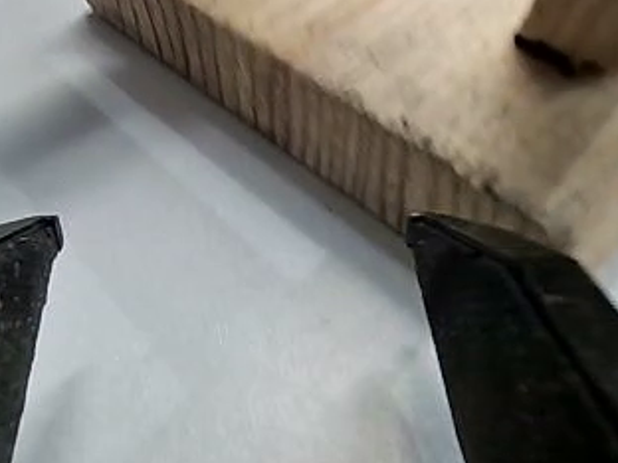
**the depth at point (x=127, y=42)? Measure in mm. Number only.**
158

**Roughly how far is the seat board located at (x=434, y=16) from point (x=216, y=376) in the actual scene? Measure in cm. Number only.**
8.7

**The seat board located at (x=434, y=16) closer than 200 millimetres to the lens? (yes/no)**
yes

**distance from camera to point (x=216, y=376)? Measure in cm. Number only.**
10.3

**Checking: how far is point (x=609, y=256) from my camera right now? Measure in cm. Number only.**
11.7

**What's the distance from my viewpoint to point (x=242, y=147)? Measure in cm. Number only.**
13.6

